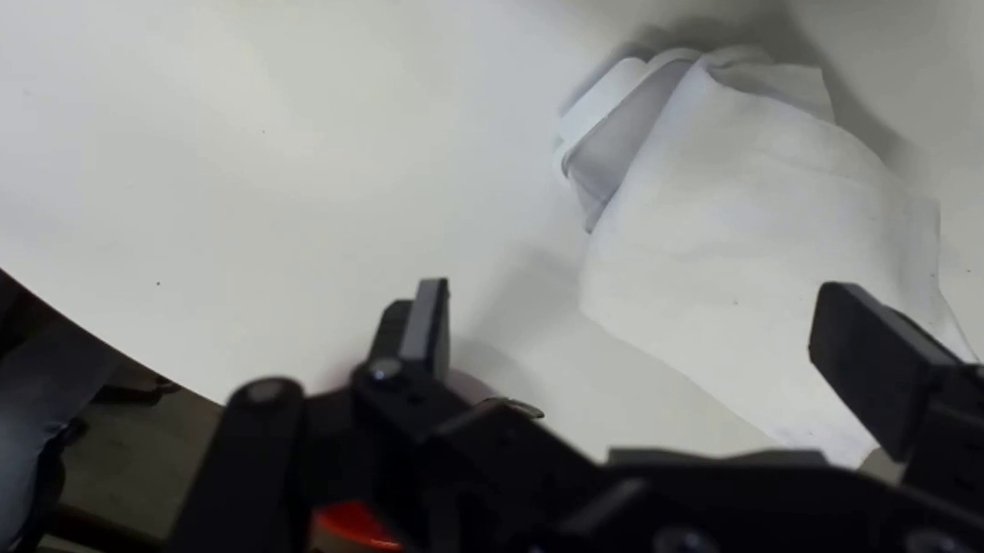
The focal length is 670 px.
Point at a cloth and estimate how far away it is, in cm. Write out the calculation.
Pixel: (759, 209)
Edges: (713, 394), (870, 151)
Size in pixels = √((870 - 713)² + (394 - 151)²) = 289 px
Physical size ≈ 12.8 cm
Depth = focal length × physical size / size in pixels = 670 × 12.8 / 289 = 29.7 cm
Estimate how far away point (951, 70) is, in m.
0.345
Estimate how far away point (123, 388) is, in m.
1.667
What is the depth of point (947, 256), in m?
0.413
